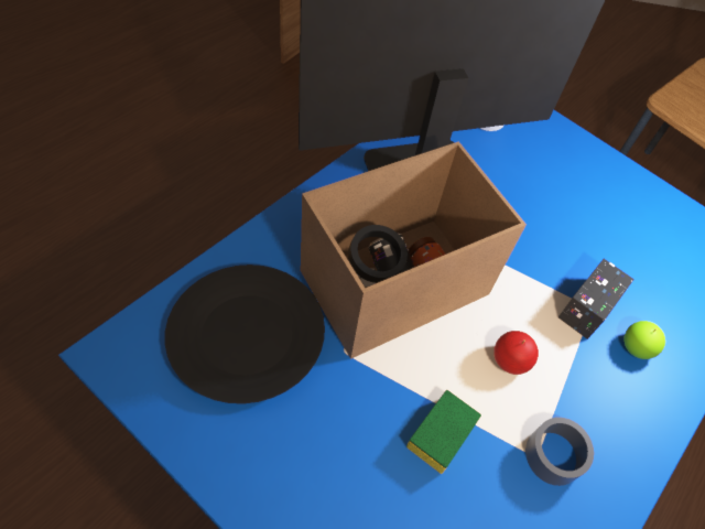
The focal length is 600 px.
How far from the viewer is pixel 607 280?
108.2 cm

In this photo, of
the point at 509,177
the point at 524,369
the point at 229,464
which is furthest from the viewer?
the point at 509,177

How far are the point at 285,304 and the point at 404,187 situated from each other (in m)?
0.30

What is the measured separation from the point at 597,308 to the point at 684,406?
23.5cm

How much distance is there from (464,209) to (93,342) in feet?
2.21

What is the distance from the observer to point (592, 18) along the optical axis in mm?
1040

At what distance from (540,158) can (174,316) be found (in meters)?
0.86

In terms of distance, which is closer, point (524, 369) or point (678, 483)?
point (524, 369)

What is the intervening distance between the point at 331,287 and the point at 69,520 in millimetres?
1014

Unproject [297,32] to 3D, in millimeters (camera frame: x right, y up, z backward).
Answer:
(-220, 945, -2475)

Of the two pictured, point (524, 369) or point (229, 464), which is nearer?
point (229, 464)

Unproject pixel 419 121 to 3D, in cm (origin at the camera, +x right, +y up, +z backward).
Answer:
(12.8, 27.3, -114.6)

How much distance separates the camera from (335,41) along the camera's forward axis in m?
0.95

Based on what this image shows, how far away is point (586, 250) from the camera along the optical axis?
121.3 centimetres

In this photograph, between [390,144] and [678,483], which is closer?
[390,144]

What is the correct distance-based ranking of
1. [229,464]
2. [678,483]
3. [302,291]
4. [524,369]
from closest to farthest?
[229,464], [524,369], [302,291], [678,483]

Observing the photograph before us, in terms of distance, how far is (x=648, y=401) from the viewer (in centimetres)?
103.5

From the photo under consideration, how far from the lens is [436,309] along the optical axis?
1052 millimetres

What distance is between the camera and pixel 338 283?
94.3 centimetres

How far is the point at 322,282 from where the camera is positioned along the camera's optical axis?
1.02m

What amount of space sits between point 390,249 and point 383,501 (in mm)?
412

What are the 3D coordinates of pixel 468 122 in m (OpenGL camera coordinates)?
(0.232, 0.282, -1.185)

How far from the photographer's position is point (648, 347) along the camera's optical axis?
40.74 inches
